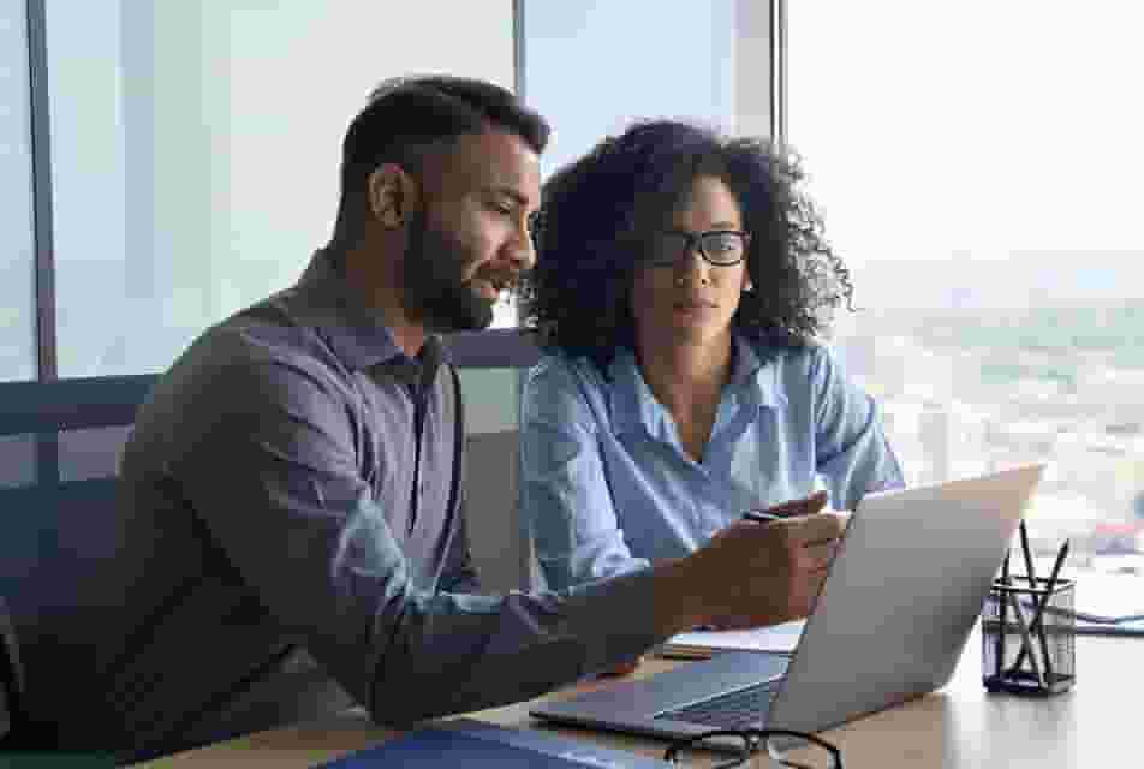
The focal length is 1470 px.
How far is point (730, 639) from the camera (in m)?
1.733
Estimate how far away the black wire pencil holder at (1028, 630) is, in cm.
154.2
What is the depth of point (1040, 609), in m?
1.539
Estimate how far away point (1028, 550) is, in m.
1.593
